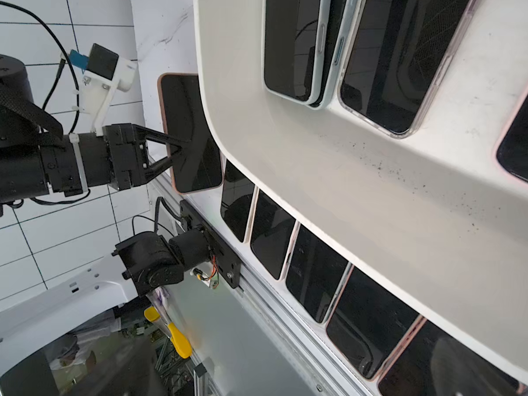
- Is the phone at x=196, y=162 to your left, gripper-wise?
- Yes.
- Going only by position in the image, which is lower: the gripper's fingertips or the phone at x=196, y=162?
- The gripper's fingertips.
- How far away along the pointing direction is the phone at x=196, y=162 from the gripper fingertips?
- 31.1 cm.
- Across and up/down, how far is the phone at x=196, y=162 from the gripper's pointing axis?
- 13.5 cm to the left; 6.3 cm down.
